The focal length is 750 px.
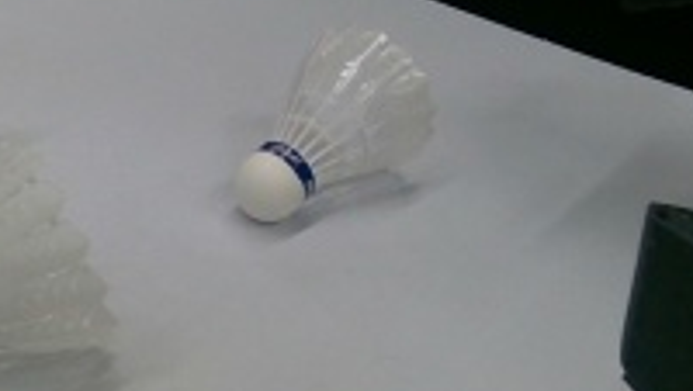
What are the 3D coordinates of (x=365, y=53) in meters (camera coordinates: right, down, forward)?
(0.006, -0.054, 0.290)

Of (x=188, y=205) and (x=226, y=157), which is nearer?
(x=188, y=205)

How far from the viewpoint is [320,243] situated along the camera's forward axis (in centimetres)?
27.0

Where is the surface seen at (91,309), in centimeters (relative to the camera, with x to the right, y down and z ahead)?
(-6.6, 3.0, 18.7)

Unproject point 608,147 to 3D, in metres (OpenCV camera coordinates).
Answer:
(0.120, -0.023, 0.382)

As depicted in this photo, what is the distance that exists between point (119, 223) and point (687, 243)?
201 millimetres

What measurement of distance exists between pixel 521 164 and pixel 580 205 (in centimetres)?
3.4

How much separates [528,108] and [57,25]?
25.1 cm

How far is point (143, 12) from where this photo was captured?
16.84 inches

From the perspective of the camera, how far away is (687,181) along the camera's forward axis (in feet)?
1.20

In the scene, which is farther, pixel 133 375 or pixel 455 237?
pixel 455 237

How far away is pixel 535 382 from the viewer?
236 mm

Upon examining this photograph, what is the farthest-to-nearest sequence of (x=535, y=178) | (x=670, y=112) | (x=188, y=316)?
(x=670, y=112) → (x=535, y=178) → (x=188, y=316)

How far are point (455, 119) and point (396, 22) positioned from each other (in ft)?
0.42

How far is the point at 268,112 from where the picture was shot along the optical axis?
34.8cm

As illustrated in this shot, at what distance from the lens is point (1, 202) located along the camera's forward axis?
17.4 cm

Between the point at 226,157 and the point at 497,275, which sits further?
the point at 226,157

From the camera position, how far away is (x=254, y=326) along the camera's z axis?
0.23 m

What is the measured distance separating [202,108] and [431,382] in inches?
6.80

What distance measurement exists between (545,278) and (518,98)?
15.6cm

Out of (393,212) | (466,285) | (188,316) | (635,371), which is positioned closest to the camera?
(635,371)

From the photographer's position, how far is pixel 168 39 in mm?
398

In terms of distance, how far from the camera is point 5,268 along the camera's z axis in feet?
0.56
